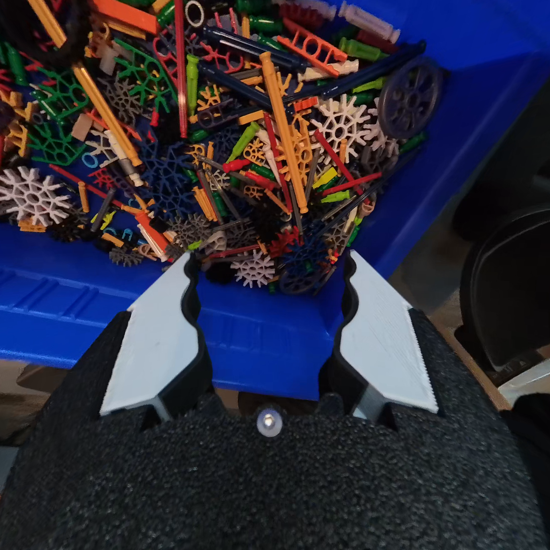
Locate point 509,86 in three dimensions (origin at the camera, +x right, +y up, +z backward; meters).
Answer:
(0.109, 0.088, -0.107)

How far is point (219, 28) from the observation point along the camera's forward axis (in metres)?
0.115

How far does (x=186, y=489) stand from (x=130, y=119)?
181mm

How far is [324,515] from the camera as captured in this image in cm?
3.9

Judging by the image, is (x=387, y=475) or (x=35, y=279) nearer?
(x=387, y=475)

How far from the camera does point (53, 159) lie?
0.491 ft

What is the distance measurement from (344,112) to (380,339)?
132 millimetres

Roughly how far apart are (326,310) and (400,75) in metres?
0.164

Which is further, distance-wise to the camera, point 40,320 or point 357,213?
point 357,213

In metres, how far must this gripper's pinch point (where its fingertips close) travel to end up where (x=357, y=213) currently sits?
0.078

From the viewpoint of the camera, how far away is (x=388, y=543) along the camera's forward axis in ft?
0.120

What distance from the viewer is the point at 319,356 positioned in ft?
0.593

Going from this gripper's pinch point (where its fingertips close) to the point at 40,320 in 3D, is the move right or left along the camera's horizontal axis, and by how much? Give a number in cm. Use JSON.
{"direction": "left", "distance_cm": 13.3}

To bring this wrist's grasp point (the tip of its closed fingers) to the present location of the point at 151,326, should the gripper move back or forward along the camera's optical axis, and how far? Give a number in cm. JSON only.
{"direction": "back", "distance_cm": 7.1}

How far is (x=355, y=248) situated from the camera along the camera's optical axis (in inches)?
7.35

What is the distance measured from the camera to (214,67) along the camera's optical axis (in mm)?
124

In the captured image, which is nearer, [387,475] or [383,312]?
[387,475]

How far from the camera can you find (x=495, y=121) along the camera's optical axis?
0.114 metres

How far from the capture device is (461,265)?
22.6 cm

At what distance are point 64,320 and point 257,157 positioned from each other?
0.154 m

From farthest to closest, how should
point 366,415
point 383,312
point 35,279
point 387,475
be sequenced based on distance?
point 35,279 > point 383,312 > point 366,415 > point 387,475

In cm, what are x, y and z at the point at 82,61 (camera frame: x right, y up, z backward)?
(-10.0, 11.0, -11.9)

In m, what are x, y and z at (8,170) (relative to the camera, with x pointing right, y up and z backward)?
(-0.165, 0.065, -0.143)

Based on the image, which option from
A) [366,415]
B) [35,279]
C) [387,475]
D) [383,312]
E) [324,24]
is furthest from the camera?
[35,279]

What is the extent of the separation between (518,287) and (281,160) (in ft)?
0.568

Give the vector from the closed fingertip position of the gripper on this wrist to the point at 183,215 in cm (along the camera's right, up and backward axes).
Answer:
(-6.6, 2.7, -1.4)

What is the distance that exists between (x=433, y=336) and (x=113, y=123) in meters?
0.186
